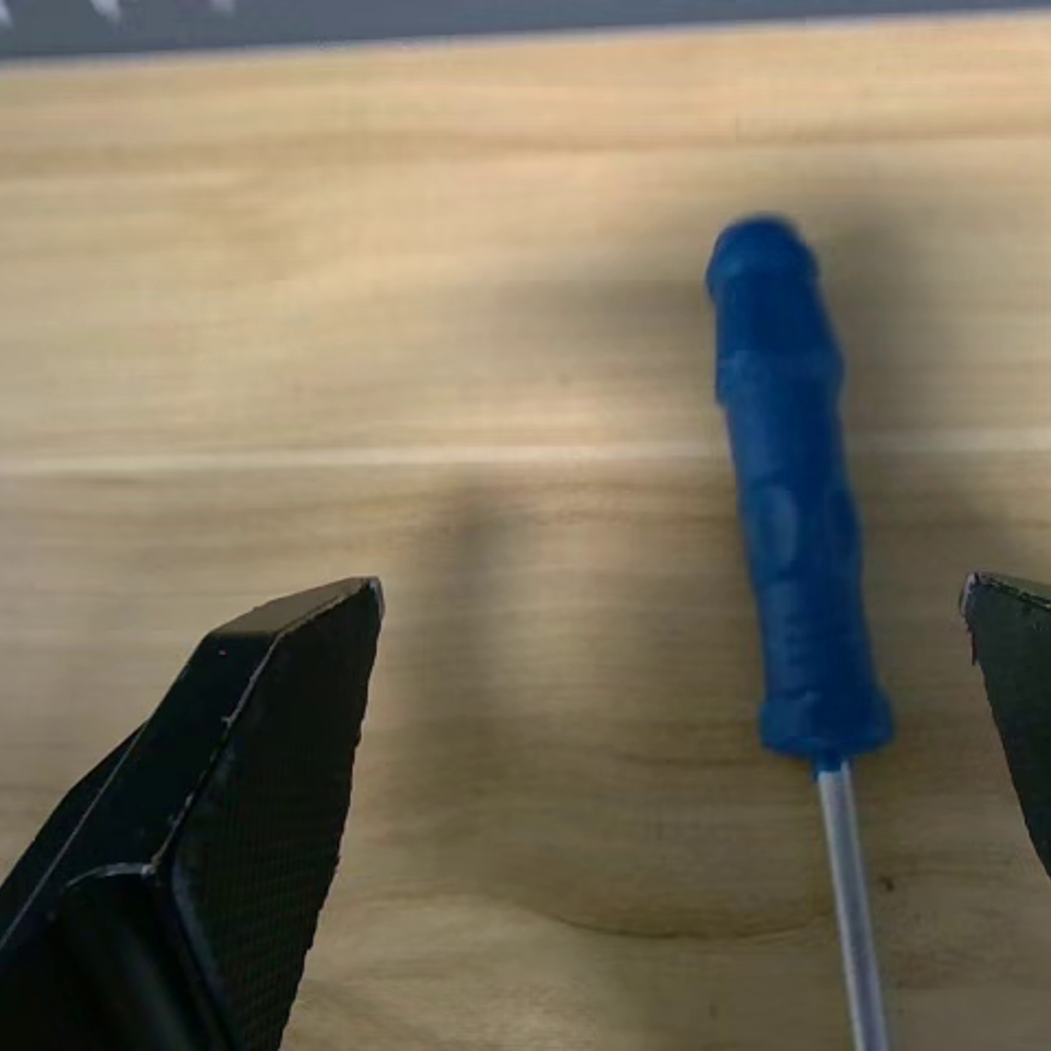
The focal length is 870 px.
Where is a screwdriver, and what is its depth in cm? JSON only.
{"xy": [826, 712], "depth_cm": 11.4}
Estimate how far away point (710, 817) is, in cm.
11.9
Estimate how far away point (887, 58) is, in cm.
17.6
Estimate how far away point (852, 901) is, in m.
0.111
